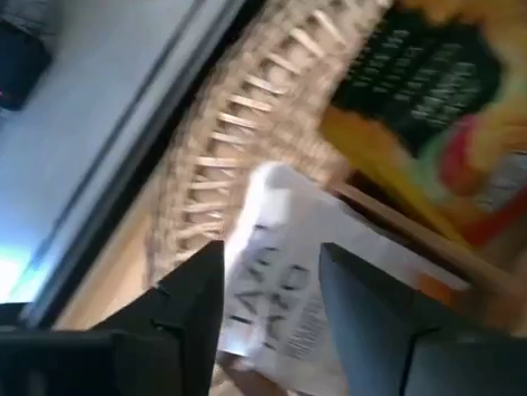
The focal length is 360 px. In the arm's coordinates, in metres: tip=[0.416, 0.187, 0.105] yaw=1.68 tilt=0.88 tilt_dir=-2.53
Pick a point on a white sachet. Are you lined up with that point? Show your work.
White sachet: at (275, 272)
Where the gripper would land, going straight down: (304, 272)
Gap right in the image ~ -0.009 m
Gap up in the image ~ 0.000 m
Image right, in the arm's axes = (cos(yaw), sin(yaw)) = (cos(1.68), sin(1.68)) = (-0.109, 0.994)
Image up, in the arm's axes = (-sin(yaw), cos(yaw)) = (-0.994, -0.109)
Move = gap right * image right + gap up * image up = -0.009 * (-0.109, 0.994) + 0.000 * (-0.994, -0.109) = (0.001, -0.009) m
Goal = tip + move = (0.416, 0.187) + (0.001, -0.009) = (0.417, 0.178) m
Length of the move = sqrt(0.001**2 + (-0.009)**2) = 0.009 m
Lined up (within 0.02 m)? 0.009 < 0.02, so yes
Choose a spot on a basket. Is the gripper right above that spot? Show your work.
Basket: at (254, 117)
Where the gripper would land, going straight down: (304, 272)
Gap right in the image ~ -0.052 m
Gap up in the image ~ 0.117 m
Image right, in the arm's axes = (cos(yaw), sin(yaw)) = (cos(1.68), sin(1.68)) = (-0.109, 0.994)
Image up, in the arm's axes = (-sin(yaw), cos(yaw)) = (-0.994, -0.109)
Move = gap right * image right + gap up * image up = -0.052 * (-0.109, 0.994) + 0.117 * (-0.994, -0.109) = (-0.111, -0.064) m
Goal = tip + move = (0.416, 0.187) + (-0.111, -0.064) = (0.305, 0.123) m
Length of the move = sqrt((-0.111)**2 + (-0.064)**2) = 0.128 m
Lined up (within 0.02 m)? 0.128 >= 0.02, so no
